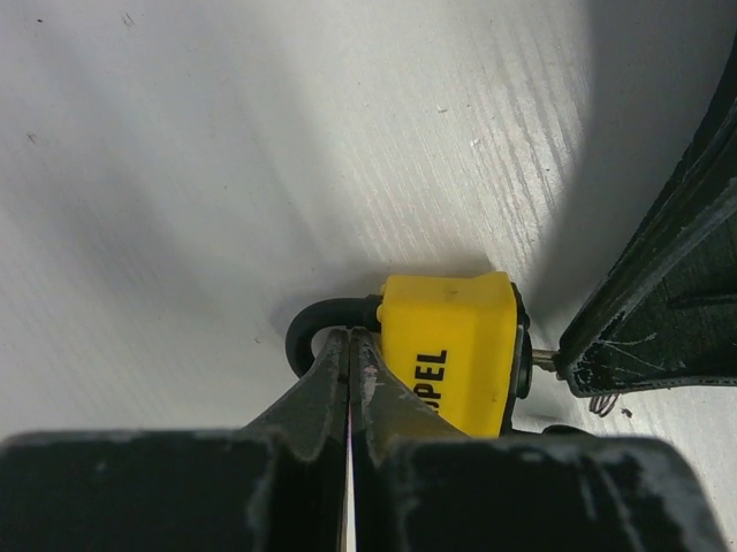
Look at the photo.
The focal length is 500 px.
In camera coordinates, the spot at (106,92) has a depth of 13.4 cm.
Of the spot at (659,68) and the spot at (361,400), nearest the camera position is the spot at (361,400).
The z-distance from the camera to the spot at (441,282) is 13.5 cm.
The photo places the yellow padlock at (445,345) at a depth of 12.9 cm.
